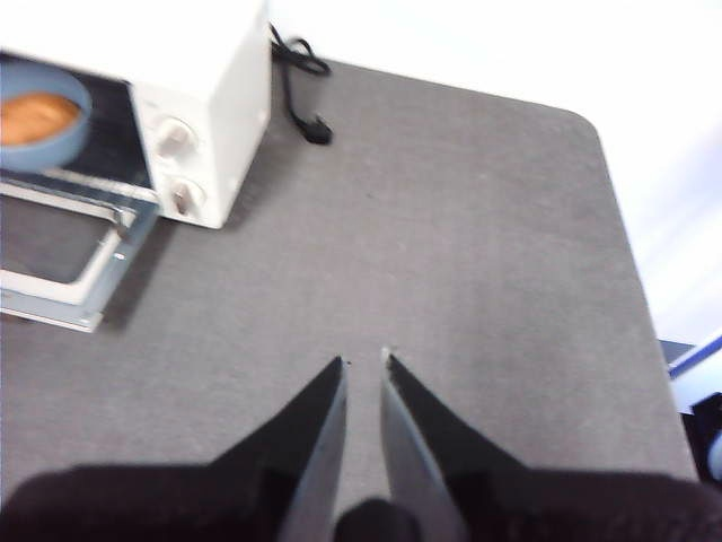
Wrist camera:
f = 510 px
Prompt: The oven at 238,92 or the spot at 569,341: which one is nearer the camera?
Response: the oven at 238,92

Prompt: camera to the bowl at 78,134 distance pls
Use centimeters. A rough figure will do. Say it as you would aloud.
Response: forty-eight centimetres

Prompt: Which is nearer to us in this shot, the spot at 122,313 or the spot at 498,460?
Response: the spot at 498,460

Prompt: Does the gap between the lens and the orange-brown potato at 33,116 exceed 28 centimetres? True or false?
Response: true

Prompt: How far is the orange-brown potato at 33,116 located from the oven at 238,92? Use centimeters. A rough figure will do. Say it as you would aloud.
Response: nineteen centimetres

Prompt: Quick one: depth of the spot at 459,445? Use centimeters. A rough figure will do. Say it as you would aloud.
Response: nine centimetres

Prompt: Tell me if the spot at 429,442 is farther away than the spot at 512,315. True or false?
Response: false

